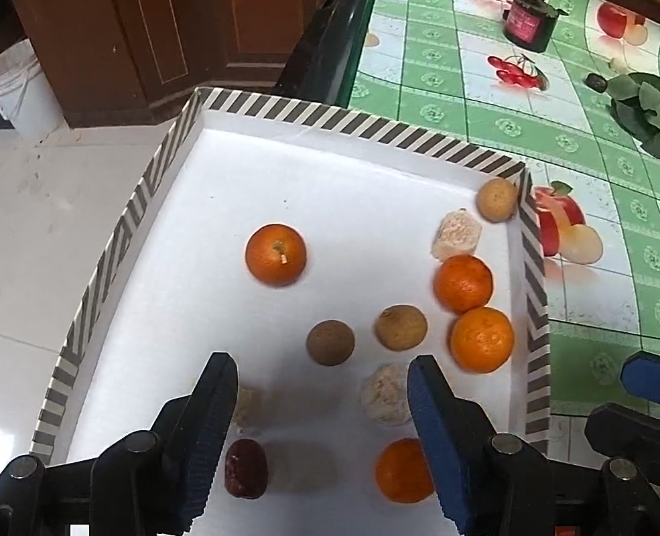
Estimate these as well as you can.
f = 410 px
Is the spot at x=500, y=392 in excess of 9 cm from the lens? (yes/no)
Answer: yes
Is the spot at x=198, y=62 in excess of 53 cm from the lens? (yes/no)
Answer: yes
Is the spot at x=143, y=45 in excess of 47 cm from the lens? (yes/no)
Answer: yes
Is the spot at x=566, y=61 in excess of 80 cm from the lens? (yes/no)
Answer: no
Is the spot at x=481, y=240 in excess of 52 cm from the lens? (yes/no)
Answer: no
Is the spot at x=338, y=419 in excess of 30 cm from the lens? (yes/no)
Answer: no
